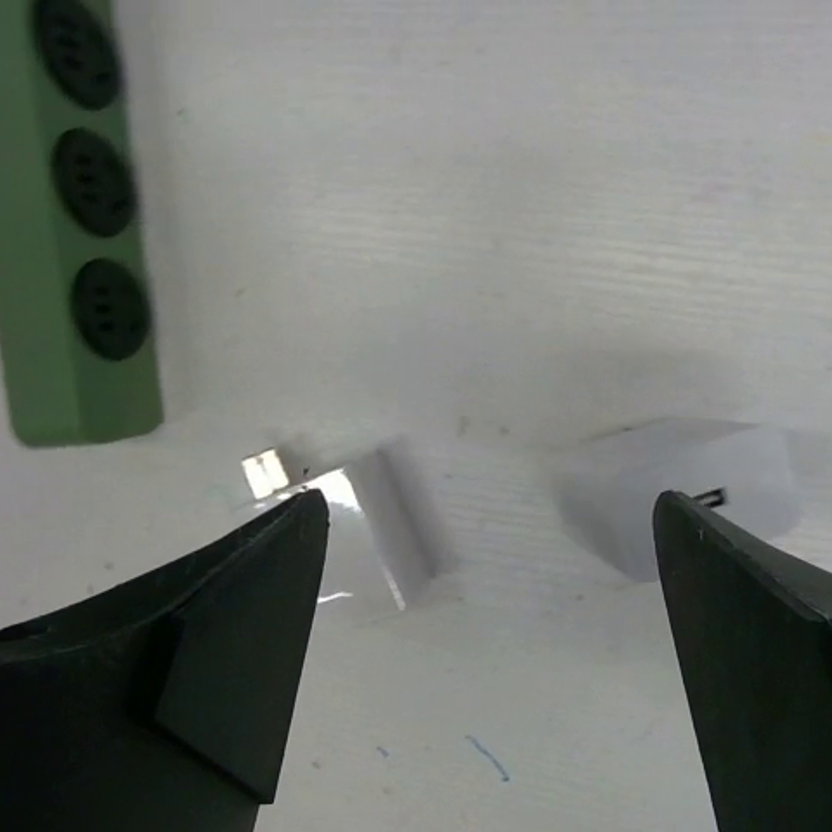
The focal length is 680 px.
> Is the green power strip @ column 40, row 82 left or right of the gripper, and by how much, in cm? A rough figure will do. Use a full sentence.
The left/right displacement of the green power strip @ column 40, row 82 relative to the tool tip is 15 cm left.
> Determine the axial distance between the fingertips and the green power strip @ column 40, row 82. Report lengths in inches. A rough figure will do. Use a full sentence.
The along-axis distance from the fingertips to the green power strip @ column 40, row 82 works out to 6 in.
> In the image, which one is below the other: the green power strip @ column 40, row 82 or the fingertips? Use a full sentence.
The fingertips appear below the green power strip @ column 40, row 82 in the image.
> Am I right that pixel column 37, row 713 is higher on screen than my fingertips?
No.
